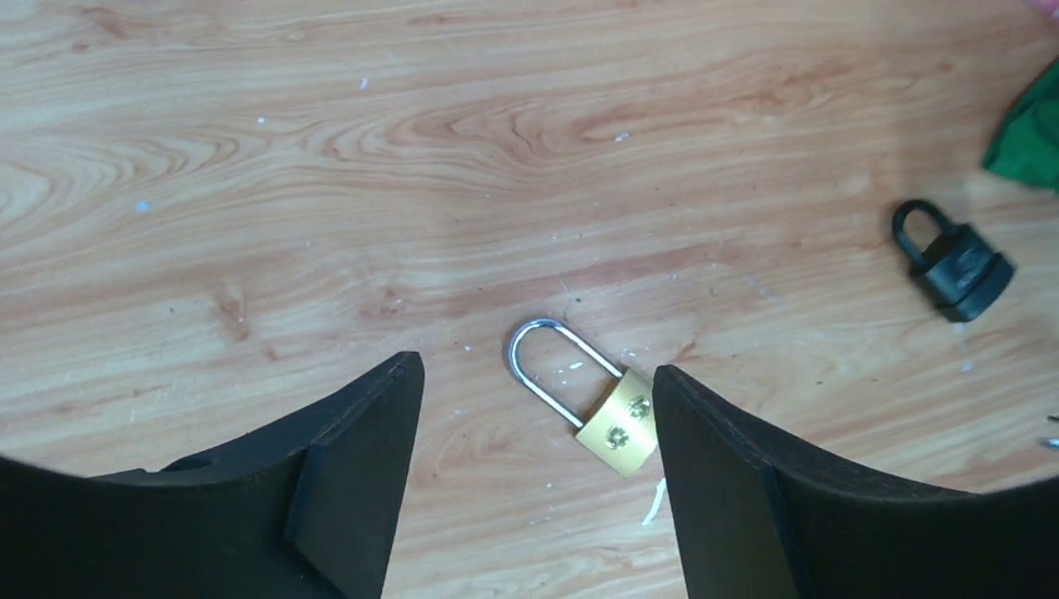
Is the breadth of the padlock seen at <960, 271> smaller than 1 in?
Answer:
No.
